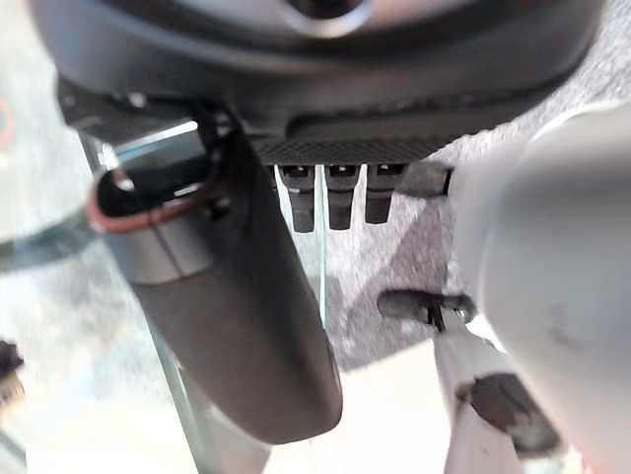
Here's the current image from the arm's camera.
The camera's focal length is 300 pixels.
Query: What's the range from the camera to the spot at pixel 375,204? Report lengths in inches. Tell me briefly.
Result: The spot at pixel 375,204 sits about 6.2 in away.
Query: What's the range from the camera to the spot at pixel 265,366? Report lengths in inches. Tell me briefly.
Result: The spot at pixel 265,366 sits about 3.3 in away.
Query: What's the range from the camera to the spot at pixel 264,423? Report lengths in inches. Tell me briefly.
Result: The spot at pixel 264,423 sits about 3.6 in away.
